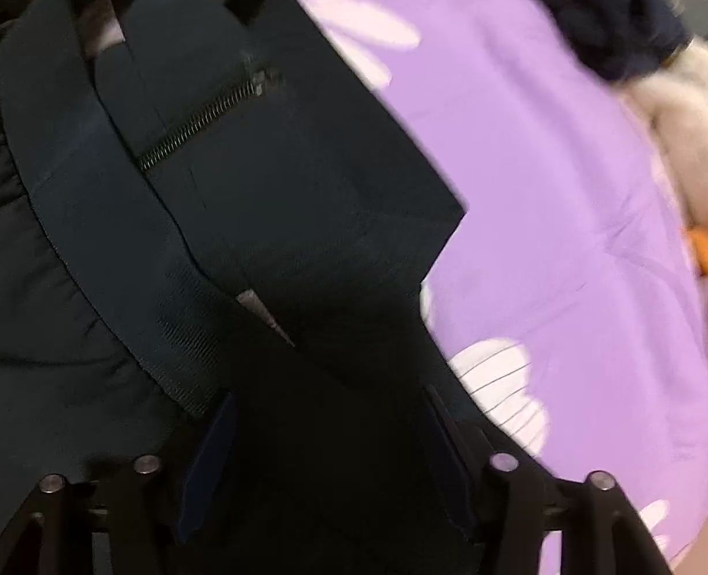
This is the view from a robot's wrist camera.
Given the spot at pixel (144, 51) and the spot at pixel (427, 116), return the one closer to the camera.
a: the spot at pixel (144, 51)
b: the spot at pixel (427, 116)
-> a
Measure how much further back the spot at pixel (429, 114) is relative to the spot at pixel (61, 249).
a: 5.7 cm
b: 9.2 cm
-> b
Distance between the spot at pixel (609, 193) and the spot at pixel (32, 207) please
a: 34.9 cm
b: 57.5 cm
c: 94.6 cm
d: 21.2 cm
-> a
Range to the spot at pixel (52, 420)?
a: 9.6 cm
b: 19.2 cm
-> a
